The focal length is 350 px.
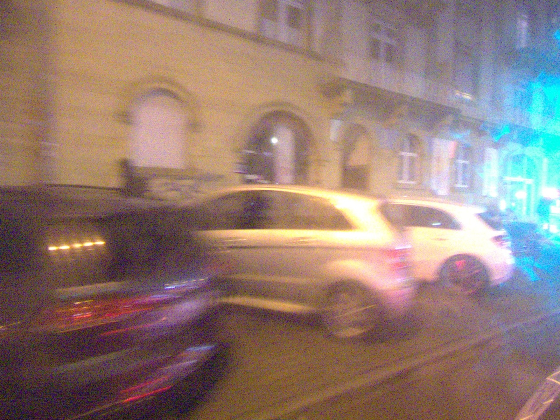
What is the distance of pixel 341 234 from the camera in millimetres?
3657

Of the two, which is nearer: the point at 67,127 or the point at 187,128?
the point at 67,127

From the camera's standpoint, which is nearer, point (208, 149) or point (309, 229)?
point (309, 229)

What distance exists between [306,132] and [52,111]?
6663 millimetres

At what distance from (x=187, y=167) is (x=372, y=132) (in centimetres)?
658

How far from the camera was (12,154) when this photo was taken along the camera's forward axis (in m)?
6.86

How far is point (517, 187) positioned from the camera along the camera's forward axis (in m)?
20.2

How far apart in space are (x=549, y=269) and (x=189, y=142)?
864cm

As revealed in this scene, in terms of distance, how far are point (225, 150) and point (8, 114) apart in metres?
4.57

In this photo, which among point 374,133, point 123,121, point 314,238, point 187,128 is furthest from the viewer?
point 374,133

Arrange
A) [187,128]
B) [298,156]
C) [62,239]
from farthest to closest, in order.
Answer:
1. [298,156]
2. [187,128]
3. [62,239]

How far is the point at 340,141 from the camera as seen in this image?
1119cm

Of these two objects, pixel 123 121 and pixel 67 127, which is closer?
pixel 67 127

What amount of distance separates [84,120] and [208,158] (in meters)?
2.87

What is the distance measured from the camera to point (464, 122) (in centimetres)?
1434

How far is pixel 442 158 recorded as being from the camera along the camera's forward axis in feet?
45.8

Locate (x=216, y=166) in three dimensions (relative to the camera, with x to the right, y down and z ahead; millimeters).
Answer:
(-1655, -1108, 9100)

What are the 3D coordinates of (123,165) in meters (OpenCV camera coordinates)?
(-3.09, -0.84, 6.82)

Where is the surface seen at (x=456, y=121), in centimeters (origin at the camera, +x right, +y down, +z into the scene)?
(726, -348, 1426)

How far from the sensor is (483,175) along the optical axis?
15689 mm

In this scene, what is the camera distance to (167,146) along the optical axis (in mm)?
8592

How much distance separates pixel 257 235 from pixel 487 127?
600 inches

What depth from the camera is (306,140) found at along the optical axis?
10.8m
